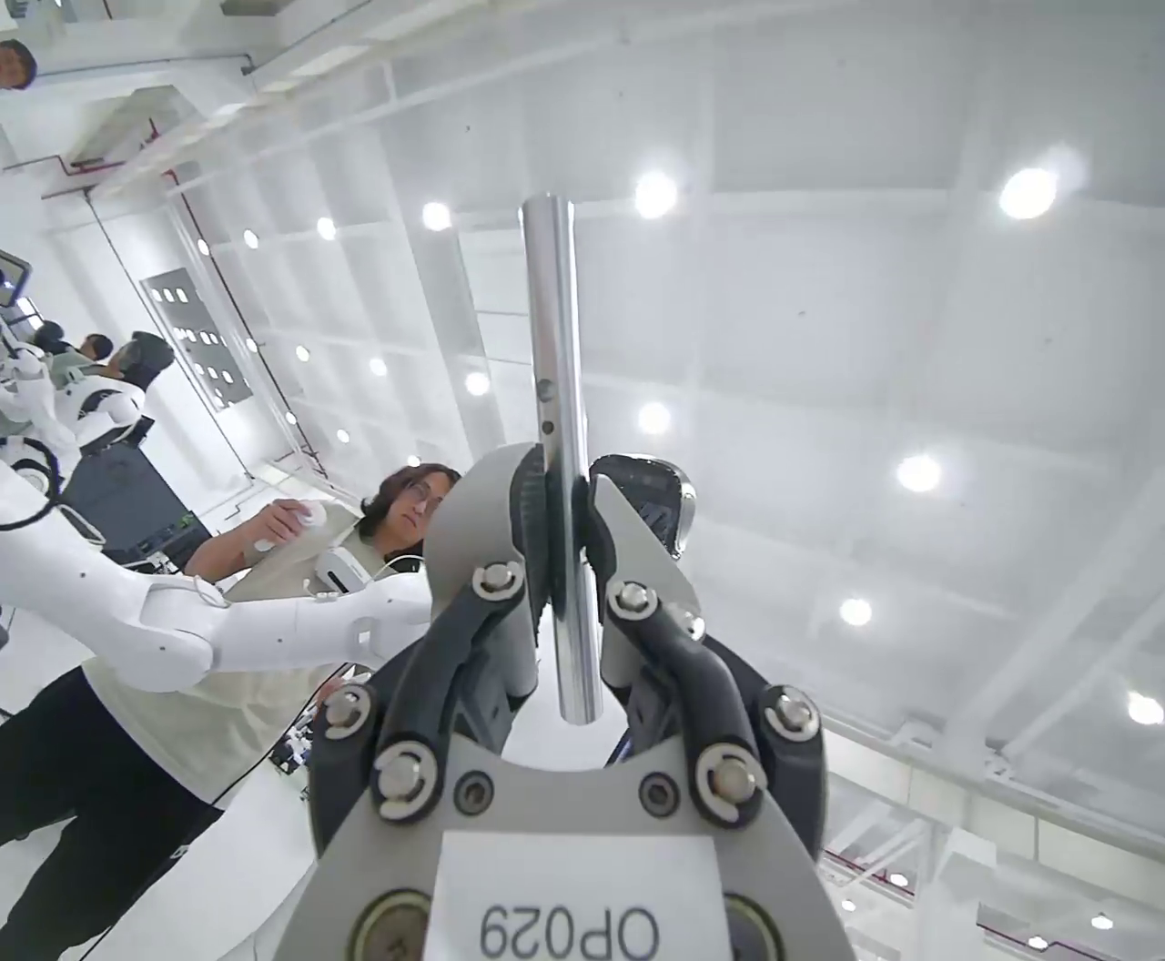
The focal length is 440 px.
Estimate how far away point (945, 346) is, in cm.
246.3
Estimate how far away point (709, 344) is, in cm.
331.4
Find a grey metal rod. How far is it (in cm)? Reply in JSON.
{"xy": [548, 218], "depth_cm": 11.1}
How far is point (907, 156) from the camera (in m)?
2.153
